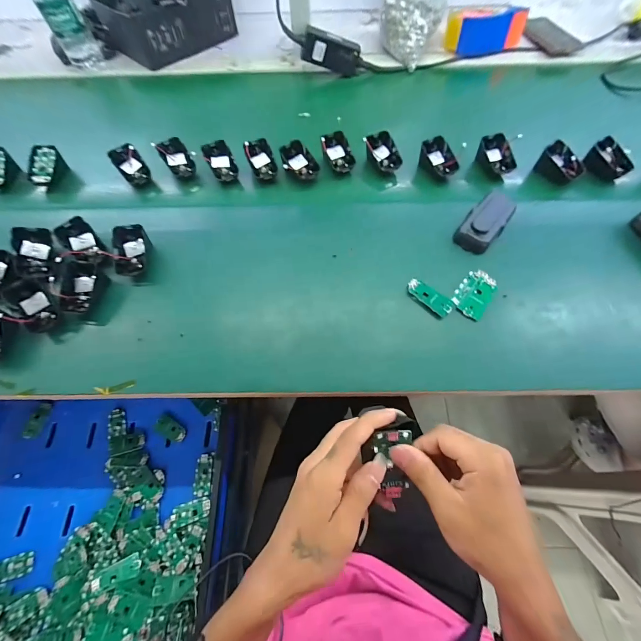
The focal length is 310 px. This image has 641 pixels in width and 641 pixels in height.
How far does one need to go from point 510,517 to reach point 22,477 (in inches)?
29.08

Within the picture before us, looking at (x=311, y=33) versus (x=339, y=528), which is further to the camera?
(x=311, y=33)

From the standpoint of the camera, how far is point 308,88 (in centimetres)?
73.1

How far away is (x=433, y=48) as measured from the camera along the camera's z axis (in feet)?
2.370

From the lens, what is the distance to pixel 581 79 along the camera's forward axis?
2.232 ft

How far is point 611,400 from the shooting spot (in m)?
0.689

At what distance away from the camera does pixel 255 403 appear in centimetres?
68.7

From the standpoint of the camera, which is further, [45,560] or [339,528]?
[45,560]

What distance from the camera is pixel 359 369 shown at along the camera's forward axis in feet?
1.961

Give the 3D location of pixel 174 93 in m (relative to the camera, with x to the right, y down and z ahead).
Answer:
(-0.377, -0.585, 0.808)

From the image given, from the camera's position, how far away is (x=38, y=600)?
475 millimetres

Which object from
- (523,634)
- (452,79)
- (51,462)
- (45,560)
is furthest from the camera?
(452,79)

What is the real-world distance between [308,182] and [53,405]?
2.041ft

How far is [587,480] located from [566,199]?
0.769 meters

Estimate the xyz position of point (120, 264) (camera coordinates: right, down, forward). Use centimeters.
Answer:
(-27.3, -7.7, 42.7)

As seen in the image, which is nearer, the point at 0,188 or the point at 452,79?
the point at 0,188

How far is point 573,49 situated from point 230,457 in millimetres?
1086

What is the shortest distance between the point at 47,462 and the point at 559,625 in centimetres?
74.3

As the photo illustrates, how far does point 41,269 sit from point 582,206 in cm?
84.4

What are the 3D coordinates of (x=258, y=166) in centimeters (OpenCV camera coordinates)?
(-10.4, -25.8, 52.4)

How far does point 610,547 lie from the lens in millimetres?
902

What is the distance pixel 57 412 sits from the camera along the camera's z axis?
1.906ft

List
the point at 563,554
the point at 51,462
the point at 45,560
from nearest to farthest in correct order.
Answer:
the point at 45,560 → the point at 51,462 → the point at 563,554
